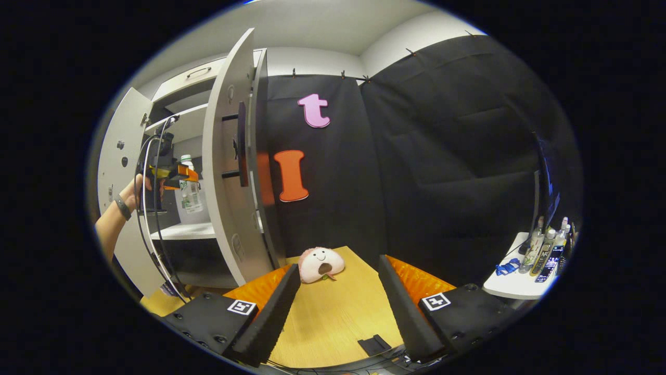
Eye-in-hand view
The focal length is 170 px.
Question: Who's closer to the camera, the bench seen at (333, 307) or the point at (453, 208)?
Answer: The bench seen at (333, 307)

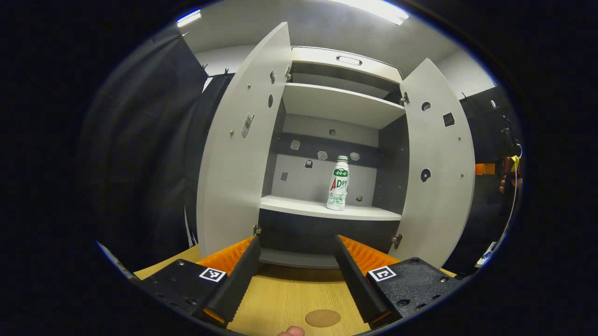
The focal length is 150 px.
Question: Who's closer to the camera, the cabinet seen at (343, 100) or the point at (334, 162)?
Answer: The cabinet seen at (343, 100)

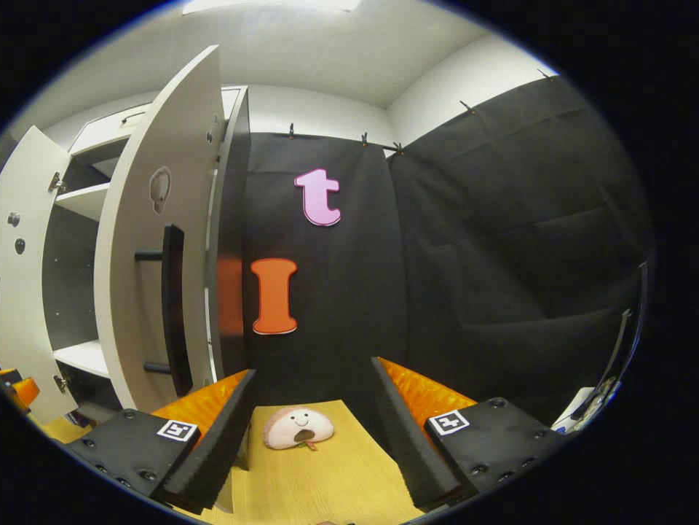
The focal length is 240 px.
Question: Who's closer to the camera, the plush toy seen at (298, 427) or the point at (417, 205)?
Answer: The plush toy seen at (298, 427)

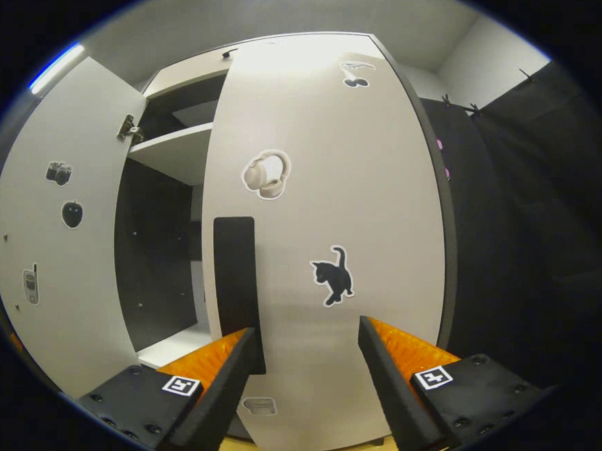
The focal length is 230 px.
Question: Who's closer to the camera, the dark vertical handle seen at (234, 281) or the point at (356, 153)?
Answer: The dark vertical handle seen at (234, 281)

